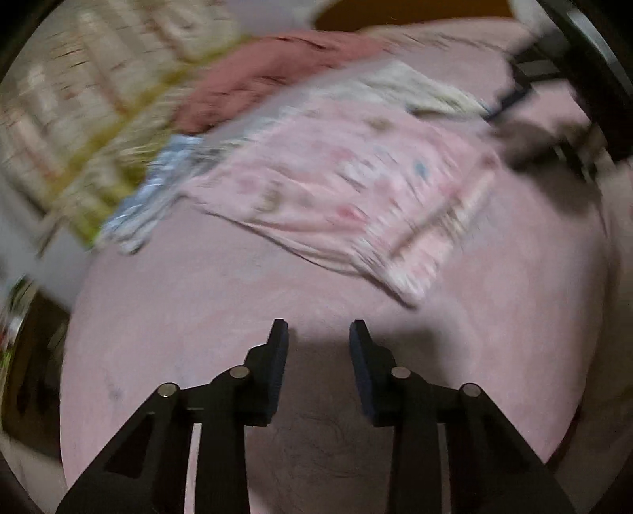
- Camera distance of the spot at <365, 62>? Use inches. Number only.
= 23.3
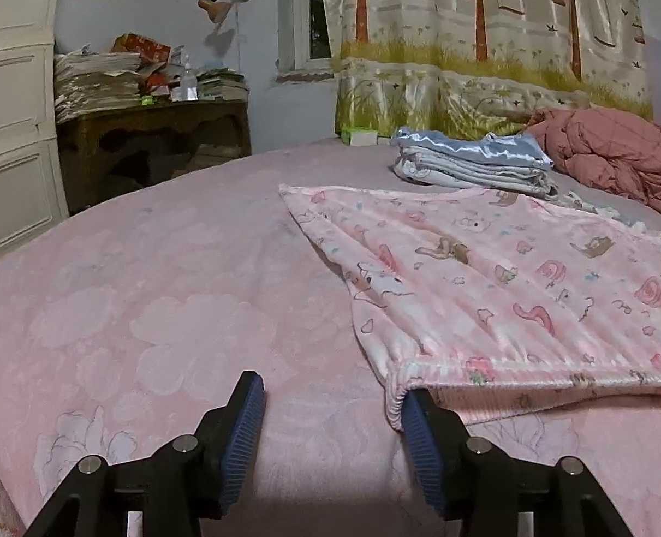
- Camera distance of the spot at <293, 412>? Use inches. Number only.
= 4.7
